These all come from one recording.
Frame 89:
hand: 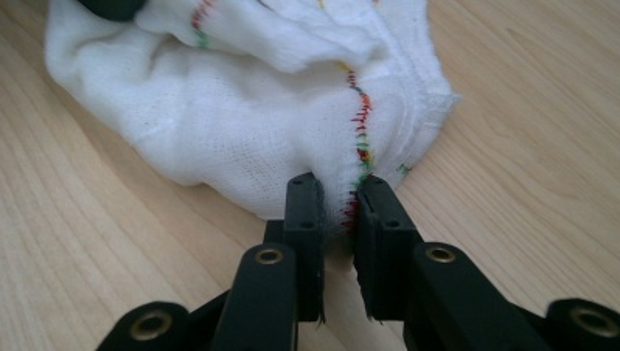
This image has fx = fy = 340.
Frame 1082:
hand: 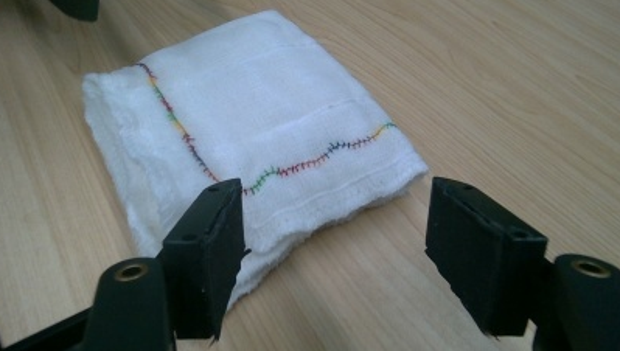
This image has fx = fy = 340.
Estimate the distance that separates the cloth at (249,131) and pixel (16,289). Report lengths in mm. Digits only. 119
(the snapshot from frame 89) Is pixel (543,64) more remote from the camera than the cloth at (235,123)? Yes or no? yes
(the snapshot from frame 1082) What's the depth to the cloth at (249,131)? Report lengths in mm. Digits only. 164
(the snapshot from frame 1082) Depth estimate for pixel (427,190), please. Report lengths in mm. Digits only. 182
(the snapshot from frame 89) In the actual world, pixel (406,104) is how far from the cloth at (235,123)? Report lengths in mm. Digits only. 58
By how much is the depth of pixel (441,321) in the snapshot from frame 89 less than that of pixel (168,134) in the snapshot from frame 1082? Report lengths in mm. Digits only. 105
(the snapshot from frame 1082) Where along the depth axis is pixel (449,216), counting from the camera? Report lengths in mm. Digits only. 89
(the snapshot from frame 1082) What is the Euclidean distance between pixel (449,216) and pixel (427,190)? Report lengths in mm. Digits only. 97
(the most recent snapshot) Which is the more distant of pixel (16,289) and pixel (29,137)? pixel (29,137)
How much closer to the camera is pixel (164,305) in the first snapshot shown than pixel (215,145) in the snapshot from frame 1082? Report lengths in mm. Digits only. 102
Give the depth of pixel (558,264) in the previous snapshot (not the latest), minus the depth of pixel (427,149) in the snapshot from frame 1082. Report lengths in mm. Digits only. -71
